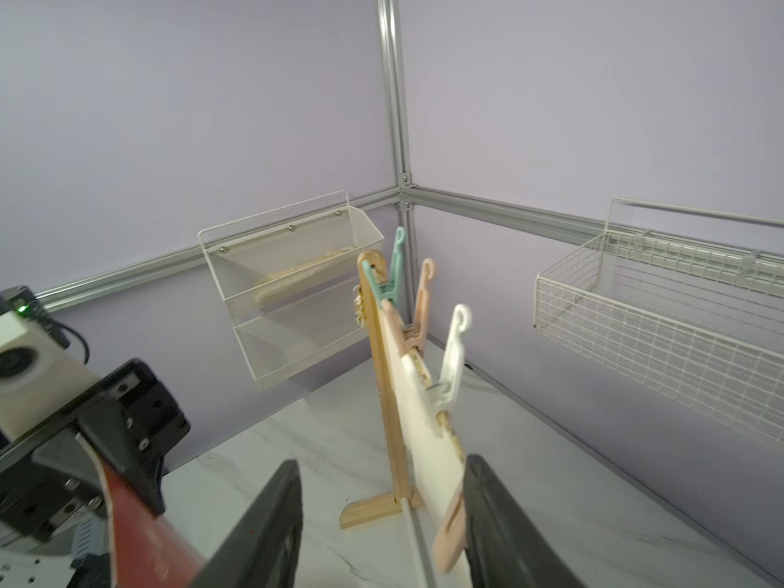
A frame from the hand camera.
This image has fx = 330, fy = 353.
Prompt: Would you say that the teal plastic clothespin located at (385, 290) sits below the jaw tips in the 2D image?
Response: no

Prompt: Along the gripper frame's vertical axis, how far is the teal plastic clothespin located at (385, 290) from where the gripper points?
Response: down: 48 mm

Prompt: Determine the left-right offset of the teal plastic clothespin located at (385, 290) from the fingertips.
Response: right: 4 mm

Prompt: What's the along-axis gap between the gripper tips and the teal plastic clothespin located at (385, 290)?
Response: 204 mm

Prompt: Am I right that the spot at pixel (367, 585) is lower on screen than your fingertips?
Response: yes

